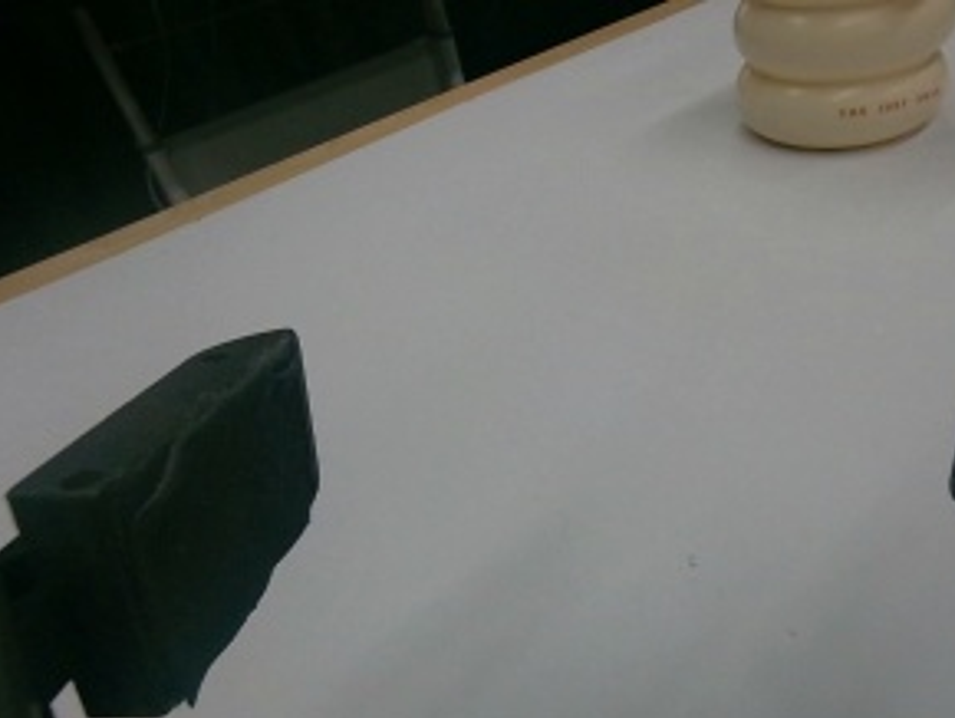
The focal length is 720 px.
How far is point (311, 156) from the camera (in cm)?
54.2
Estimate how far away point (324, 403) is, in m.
0.259
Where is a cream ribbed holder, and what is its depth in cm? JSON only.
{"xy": [841, 80], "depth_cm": 32.9}
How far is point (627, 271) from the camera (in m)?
0.298
